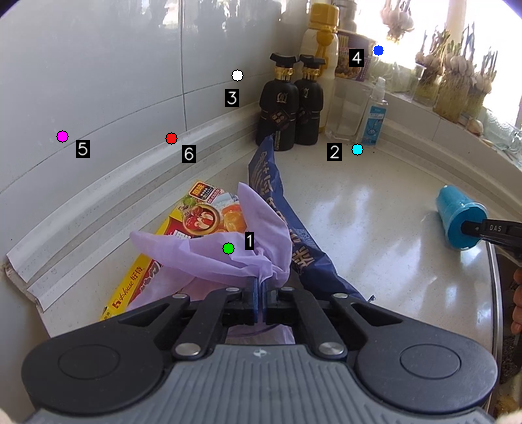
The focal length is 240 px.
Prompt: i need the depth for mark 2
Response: 0.391 meters

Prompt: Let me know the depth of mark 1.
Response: 0.146 meters

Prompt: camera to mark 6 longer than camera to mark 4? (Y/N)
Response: N

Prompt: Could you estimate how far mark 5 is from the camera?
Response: 0.142 meters

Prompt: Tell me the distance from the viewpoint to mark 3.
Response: 0.284 meters

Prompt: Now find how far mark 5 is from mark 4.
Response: 0.525 meters

